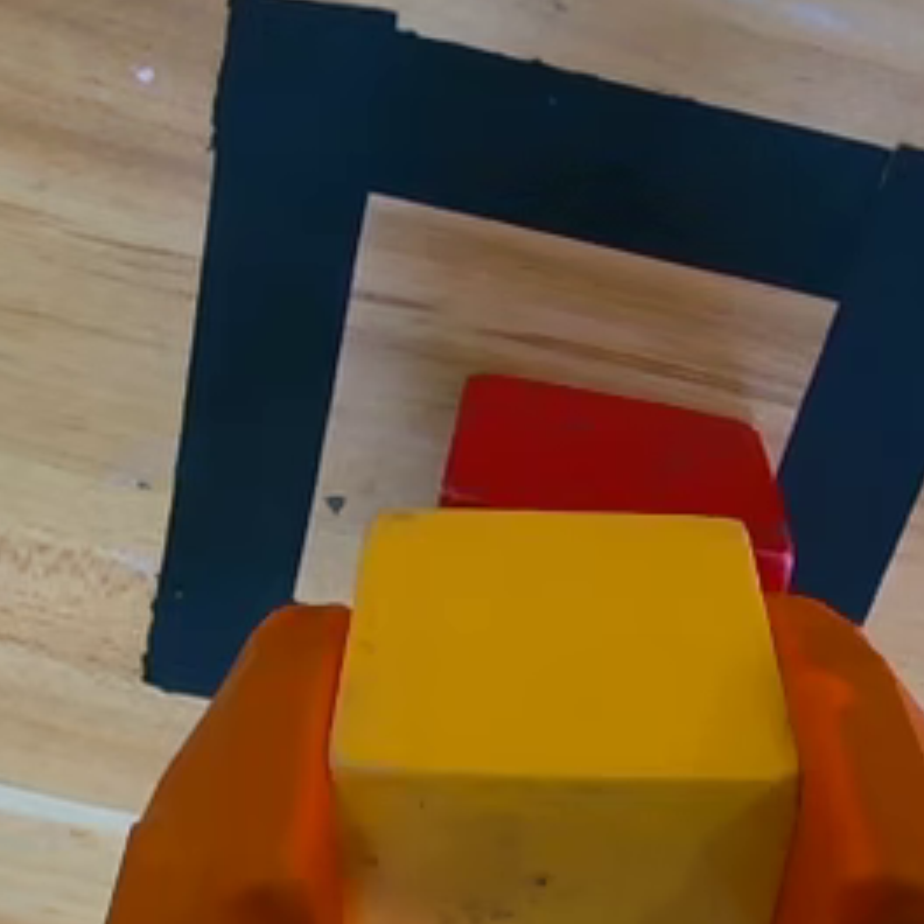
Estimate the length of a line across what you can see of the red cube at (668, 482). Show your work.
Real size ≈ 4.1 cm
Opposite edges: (457, 427), (786, 513)
Apparent size = √((786 - 457)² + (513 - 427)²) = 340 px
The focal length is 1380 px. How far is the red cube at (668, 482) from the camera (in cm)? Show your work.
Depth = focal length × real size / apparent size = 1380 × 4.1 / 340 = 16.6 cm
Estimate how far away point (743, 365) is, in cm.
18.3
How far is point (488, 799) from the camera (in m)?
0.118
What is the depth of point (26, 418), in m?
0.193
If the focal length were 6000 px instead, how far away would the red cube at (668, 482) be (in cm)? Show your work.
Depth = focal length × real size / apparent size = 6000 × 4.1 / 340 = 72.4 cm
